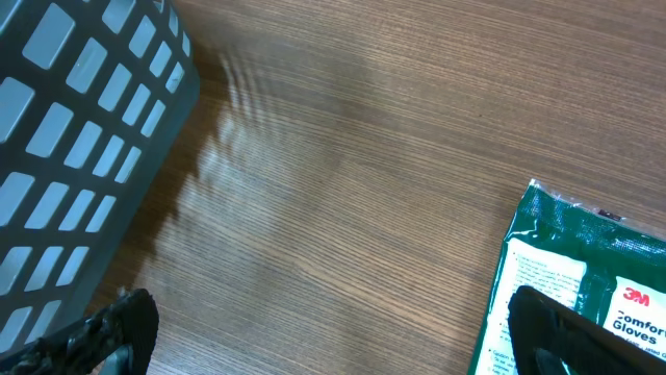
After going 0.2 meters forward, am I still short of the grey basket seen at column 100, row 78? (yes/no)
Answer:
no
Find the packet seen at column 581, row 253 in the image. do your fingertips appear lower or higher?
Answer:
lower
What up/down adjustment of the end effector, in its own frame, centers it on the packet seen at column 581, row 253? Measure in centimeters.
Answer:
7.2 centimeters down
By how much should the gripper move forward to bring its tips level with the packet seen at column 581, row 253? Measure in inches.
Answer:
4.7 inches
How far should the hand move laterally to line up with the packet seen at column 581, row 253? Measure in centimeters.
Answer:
17.3 centimeters to the right
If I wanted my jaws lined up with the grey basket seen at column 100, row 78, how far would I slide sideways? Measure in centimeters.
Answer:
12.6 centimeters to the left
